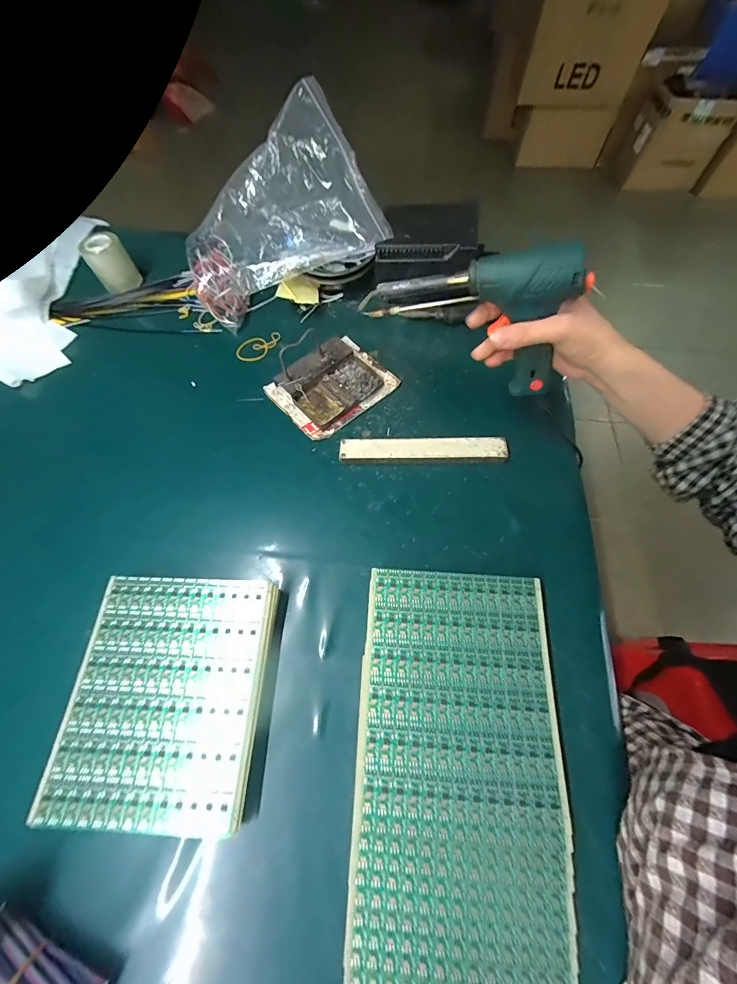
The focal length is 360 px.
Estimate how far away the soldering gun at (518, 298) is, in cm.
34.8
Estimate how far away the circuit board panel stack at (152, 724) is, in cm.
33.7
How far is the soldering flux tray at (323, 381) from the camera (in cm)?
49.5
